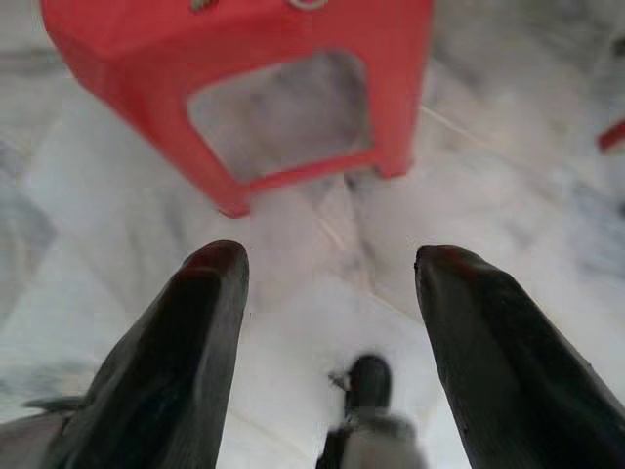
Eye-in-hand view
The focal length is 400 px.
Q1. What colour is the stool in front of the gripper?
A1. Red

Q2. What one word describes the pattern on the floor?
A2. Veined

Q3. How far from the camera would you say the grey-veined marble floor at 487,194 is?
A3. Around 666 millimetres.

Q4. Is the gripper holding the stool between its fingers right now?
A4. No, it isn't

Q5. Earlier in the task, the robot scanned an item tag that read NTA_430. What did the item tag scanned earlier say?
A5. NTA_430

